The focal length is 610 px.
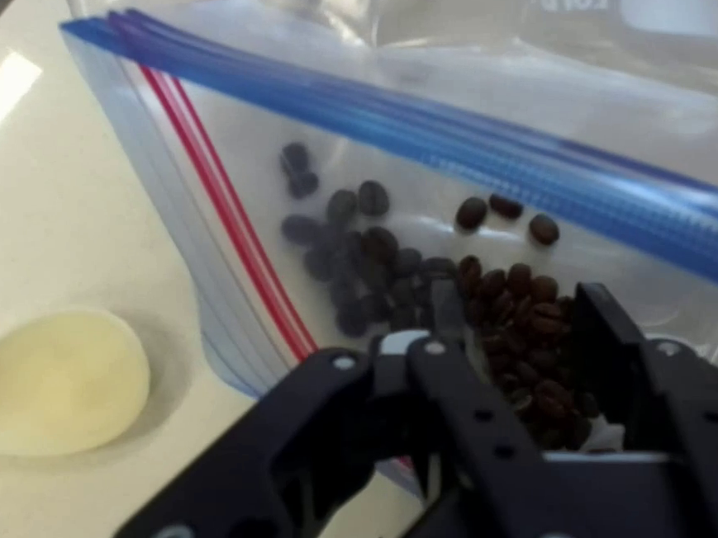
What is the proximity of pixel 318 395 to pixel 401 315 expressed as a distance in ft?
0.230

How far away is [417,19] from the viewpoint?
0.185 metres

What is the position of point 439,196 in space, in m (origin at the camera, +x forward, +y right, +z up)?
(0.183, 0.025, 0.022)

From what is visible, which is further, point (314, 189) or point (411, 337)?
point (314, 189)

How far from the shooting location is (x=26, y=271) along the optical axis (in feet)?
0.567

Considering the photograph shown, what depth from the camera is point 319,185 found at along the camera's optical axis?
17.9 cm

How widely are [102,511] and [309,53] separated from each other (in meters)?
0.141

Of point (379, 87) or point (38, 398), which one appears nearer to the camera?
point (38, 398)

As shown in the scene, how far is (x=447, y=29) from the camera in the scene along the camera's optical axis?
0.188m

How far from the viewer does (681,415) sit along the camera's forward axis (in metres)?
0.094

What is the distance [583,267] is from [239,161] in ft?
0.363

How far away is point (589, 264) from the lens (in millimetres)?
188

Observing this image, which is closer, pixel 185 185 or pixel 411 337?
pixel 411 337

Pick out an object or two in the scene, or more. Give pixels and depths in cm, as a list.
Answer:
- pale spoon (63, 381): 16.2 cm

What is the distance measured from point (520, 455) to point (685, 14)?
177 millimetres

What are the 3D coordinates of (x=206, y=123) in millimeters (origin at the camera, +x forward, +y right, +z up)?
(177, -43, 42)

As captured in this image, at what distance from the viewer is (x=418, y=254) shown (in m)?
0.180

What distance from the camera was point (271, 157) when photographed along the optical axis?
0.585 ft
